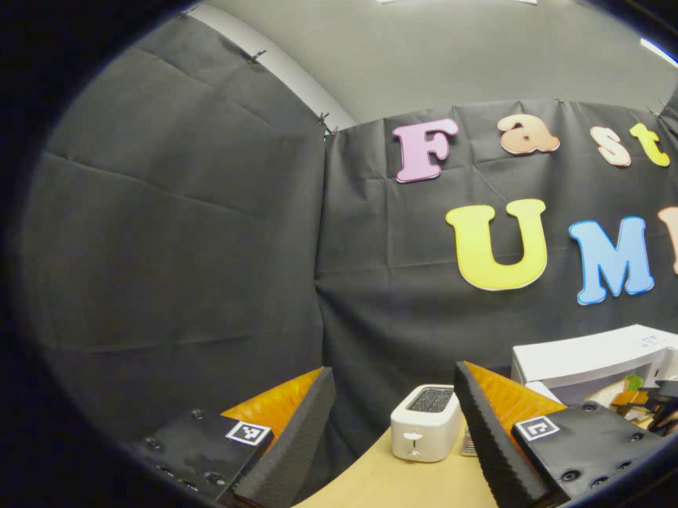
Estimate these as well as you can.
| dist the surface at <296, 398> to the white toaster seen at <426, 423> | 0.430 m |
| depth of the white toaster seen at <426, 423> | 0.362 m |
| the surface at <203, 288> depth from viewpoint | 0.573 m |
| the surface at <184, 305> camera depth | 0.516 m |
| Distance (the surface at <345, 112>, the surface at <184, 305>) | 2.694 m |
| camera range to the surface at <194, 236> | 0.578 m |
